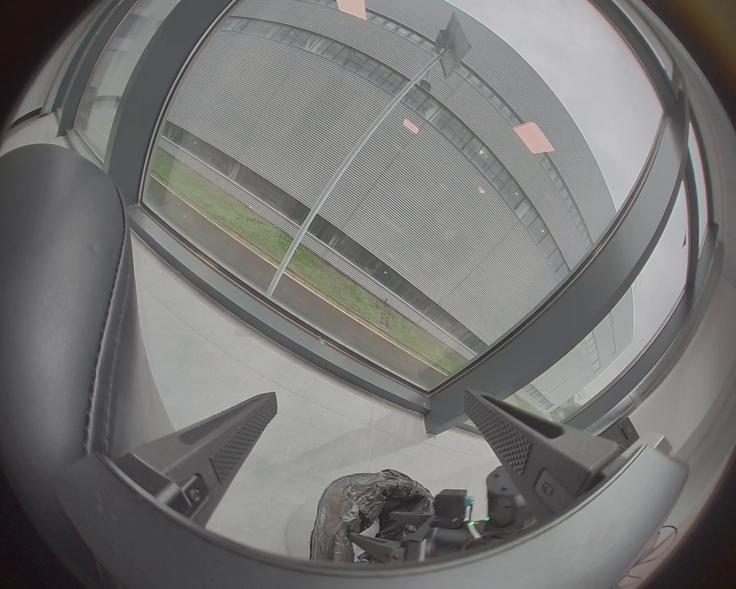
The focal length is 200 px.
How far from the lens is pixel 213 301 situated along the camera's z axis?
1.691 ft

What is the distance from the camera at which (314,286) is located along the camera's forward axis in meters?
0.58

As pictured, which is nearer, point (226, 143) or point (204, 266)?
point (226, 143)

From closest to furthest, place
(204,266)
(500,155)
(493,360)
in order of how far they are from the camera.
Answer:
(500,155) → (204,266) → (493,360)

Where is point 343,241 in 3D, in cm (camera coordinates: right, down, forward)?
(-6.4, -14.2, 50.7)

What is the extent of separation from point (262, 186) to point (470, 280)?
62.7 cm

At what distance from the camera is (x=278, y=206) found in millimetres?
468

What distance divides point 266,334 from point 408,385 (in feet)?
1.83

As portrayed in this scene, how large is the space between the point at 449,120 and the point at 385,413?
0.88m

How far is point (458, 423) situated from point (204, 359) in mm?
845

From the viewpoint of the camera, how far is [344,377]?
62.9cm

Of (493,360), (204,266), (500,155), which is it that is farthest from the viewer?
(493,360)

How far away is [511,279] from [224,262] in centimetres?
90.4

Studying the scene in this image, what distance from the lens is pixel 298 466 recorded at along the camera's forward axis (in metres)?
0.36

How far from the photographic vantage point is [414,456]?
0.56 meters

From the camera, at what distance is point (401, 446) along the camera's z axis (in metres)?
0.56

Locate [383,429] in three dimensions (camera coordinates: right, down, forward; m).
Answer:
(0.053, 0.443, 0.580)

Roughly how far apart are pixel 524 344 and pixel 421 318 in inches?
14.52

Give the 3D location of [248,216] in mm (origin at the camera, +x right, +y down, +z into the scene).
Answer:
(-334, -221, 481)

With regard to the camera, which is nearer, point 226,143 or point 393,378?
point 226,143

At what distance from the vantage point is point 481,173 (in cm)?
39.9

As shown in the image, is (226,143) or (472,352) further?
(472,352)

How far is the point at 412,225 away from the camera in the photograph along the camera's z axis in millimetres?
477
